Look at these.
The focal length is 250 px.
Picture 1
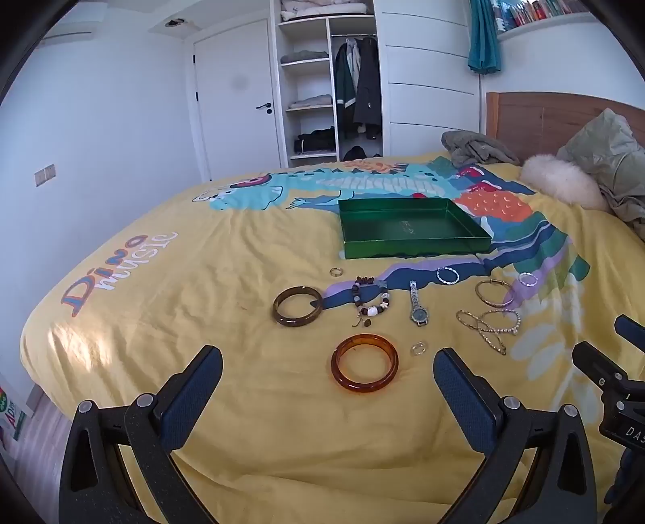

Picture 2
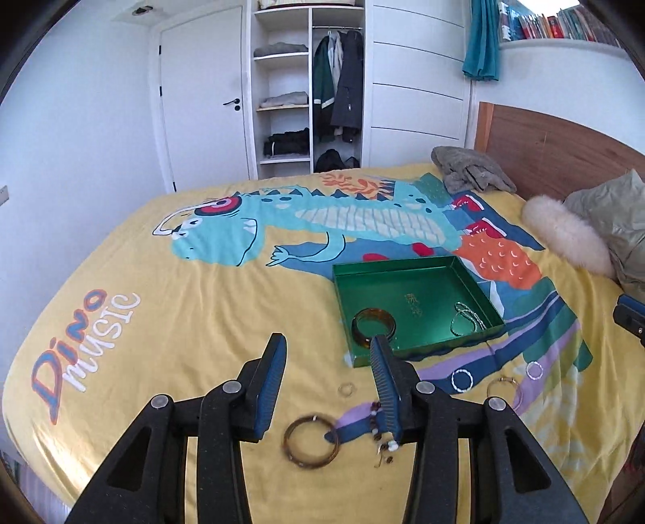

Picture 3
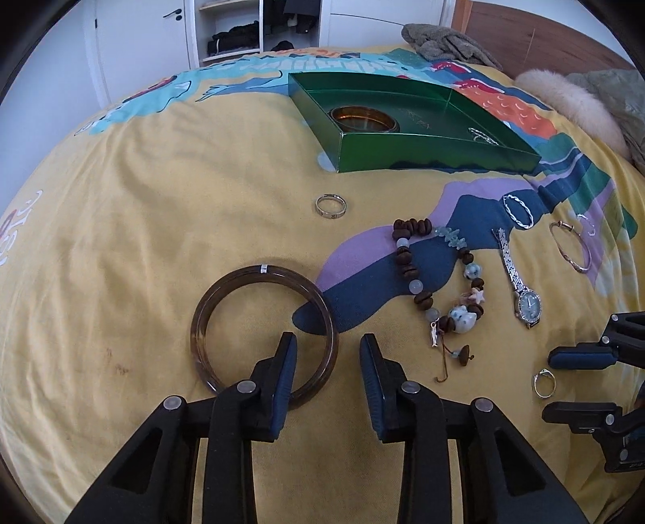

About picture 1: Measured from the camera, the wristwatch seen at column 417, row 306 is 33 cm away.
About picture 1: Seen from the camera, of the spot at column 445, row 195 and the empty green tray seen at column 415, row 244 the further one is the spot at column 445, row 195.
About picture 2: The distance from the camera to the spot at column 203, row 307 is 45 cm.
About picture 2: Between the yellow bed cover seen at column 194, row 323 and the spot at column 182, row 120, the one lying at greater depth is the spot at column 182, row 120.
